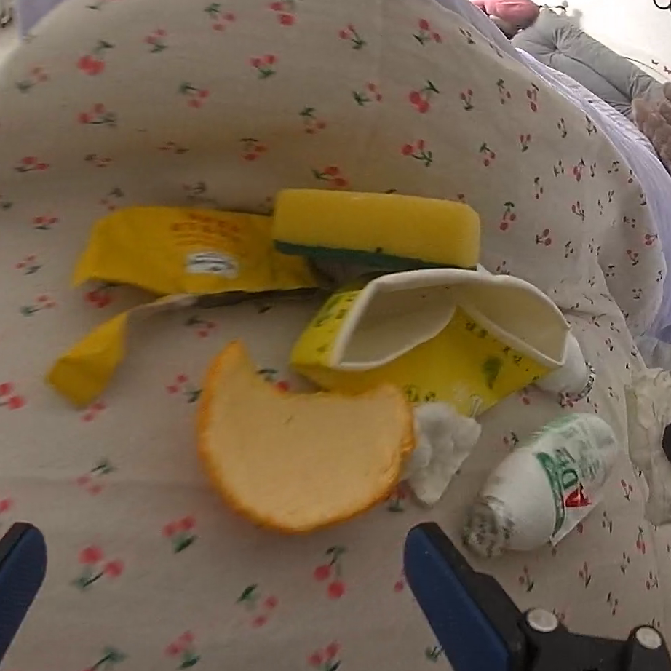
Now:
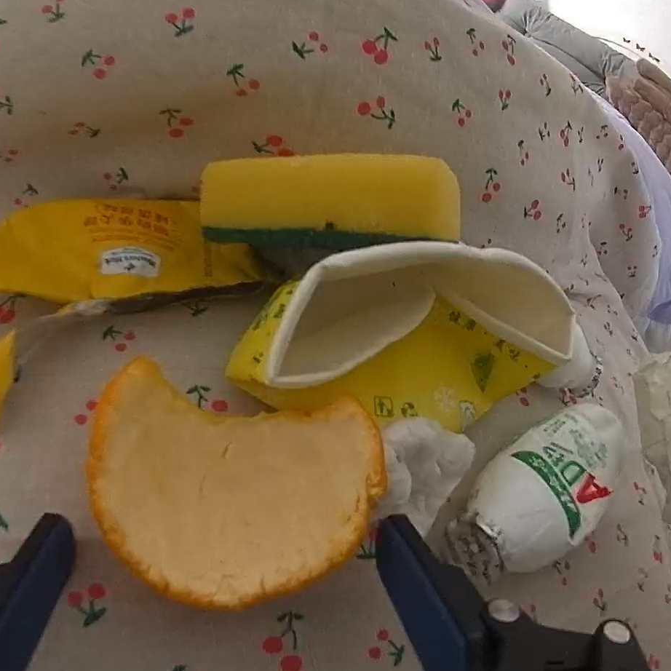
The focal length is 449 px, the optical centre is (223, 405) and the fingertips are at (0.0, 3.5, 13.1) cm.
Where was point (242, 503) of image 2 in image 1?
[305, 457]
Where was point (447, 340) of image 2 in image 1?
[463, 344]
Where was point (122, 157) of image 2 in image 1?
[201, 172]
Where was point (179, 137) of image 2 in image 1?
[252, 161]
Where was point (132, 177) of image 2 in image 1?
[208, 190]
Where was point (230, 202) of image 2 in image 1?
[299, 224]
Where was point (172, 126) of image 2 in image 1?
[248, 152]
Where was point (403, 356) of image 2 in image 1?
[429, 354]
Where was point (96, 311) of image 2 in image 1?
[186, 303]
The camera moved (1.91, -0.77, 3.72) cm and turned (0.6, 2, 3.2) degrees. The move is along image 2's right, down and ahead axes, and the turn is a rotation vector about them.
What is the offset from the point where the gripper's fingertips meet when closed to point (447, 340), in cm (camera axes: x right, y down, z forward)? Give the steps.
Same point in image 1: (463, 344)
Lens distortion: too large to triangulate
Estimated depth ~ 15.3 cm
Right of the camera ~ 8.5 cm
Down from the camera ~ -2.4 cm
From the fingertips = (right, down, depth) - fingertips = (8.5, -2.4, 15.3) - (0.0, 3.5, 13.1) = (8.5, -5.9, 2.2) cm
If I closed now, would that point be between the fingertips? no
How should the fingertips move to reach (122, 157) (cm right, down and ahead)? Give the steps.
Same point in image 1: (201, 172)
Lens distortion: too large to triangulate
Estimated depth ~ 16.7 cm
Right of the camera ~ -4.3 cm
Down from the camera ~ -10.6 cm
From the fingertips = (right, down, depth) - fingertips = (-4.3, -10.6, 16.7) - (0.0, 3.5, 13.1) = (-4.3, -14.1, 3.6) cm
If I closed now, would that point be between the fingertips? no
